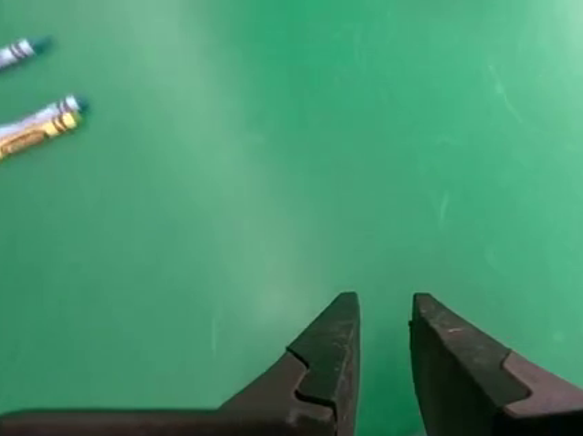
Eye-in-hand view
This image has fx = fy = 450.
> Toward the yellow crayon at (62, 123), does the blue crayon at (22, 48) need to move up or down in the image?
down
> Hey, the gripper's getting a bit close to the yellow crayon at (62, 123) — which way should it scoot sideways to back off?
right
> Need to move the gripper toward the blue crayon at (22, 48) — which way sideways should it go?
left
